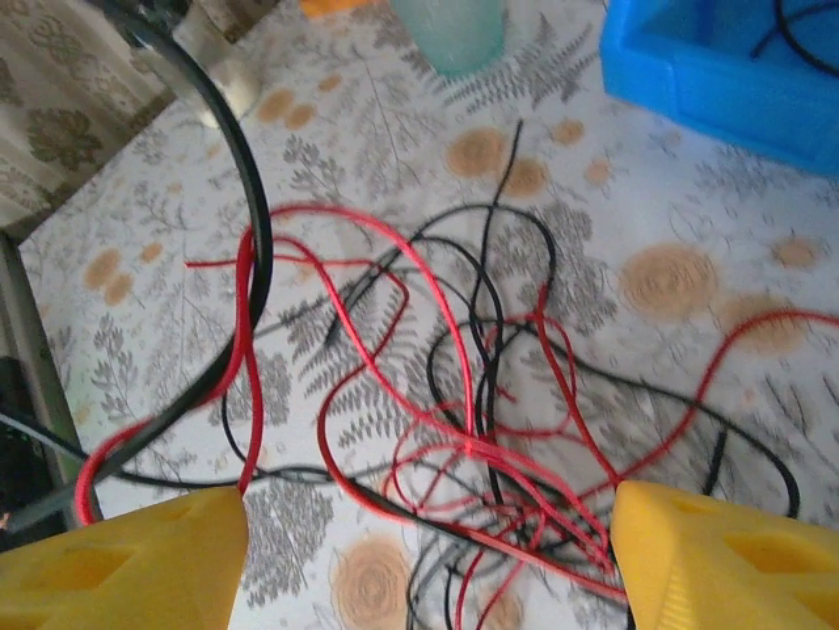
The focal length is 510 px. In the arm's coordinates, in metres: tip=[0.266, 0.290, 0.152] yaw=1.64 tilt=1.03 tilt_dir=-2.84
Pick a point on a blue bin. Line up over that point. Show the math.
Blue bin: at (679, 58)
Spot straight below the gripper: (551, 567)
Offset right in the image ≈ 0.095 m
Offset up in the image ≈ 0.196 m
Image right, in the arm's axes = (cos(yaw), sin(yaw)) = (cos(1.64), sin(1.64)) = (-0.069, 0.998)
Image up, in the arm's axes = (-sin(yaw), cos(yaw)) = (-0.998, -0.069)
Move = offset right × image right + offset up × image up = 0.095 × (-0.069, 0.998) + 0.196 × (-0.998, -0.069) = (-0.202, 0.081) m
New position = tip + move = (0.266, 0.290) + (-0.202, 0.081) = (0.064, 0.371) m
Distance to move = √((-0.202)² + 0.081²) = 0.218 m
Lined up before moving (within 0.02 m)? 0.218 ≥ 0.02, so no
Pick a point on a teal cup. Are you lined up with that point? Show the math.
Teal cup: at (459, 33)
Spot straight below the gripper: (551, 567)
Offset right in the image ≈ -0.008 m
Offset up in the image ≈ 0.310 m
Image right, in the arm's axes = (cos(yaw), sin(yaw)) = (cos(1.64), sin(1.64)) = (-0.069, 0.998)
Image up, in the arm's axes = (-sin(yaw), cos(yaw)) = (-0.998, -0.069)
Move = offset right × image right + offset up × image up = -0.008 × (-0.069, 0.998) + 0.310 × (-0.998, -0.069) = (-0.309, -0.029) m
New position = tip + move = (0.266, 0.290) + (-0.309, -0.029) = (-0.043, 0.261) m
Distance to move = √((-0.309)² + (-0.029)²) = 0.310 m
Lined up (within 0.02 m)? 0.310 ≥ 0.02, so no
